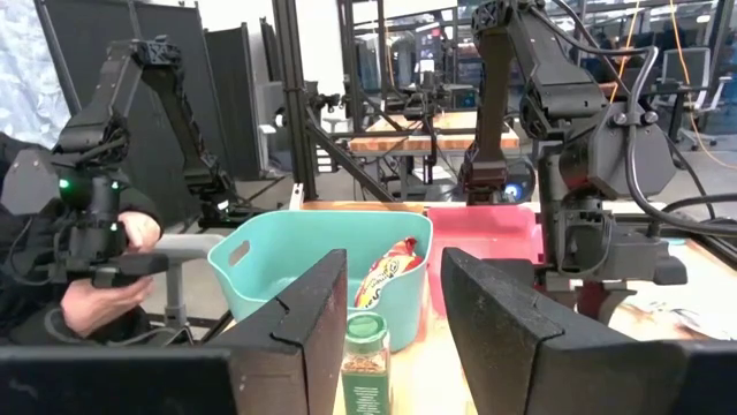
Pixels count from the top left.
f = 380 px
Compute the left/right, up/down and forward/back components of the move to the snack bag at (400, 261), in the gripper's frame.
right: 3.1 cm, down: 17.2 cm, forward: 31.5 cm
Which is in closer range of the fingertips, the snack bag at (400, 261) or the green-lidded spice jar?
green-lidded spice jar
